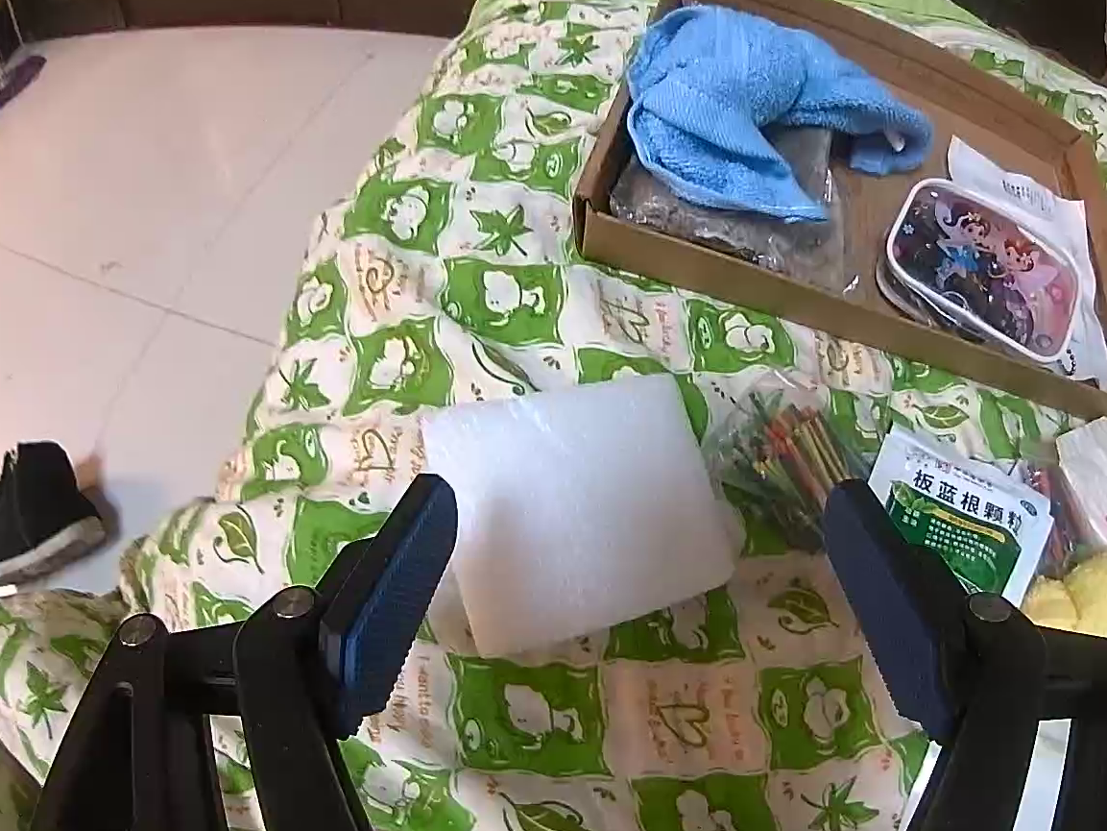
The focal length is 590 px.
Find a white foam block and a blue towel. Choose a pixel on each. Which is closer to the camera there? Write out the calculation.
White foam block: at (589, 517), depth ≈ 15.4 cm
Blue towel: at (712, 74), depth ≈ 20.5 cm
Compare the depths: 15.4 < 20.5
Closer: white foam block
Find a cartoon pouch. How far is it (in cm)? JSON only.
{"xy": [952, 248], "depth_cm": 23.4}
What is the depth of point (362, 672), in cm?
6.5
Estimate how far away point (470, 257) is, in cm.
21.8
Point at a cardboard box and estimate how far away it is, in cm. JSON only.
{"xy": [969, 105], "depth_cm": 32.3}
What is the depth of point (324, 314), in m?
0.21
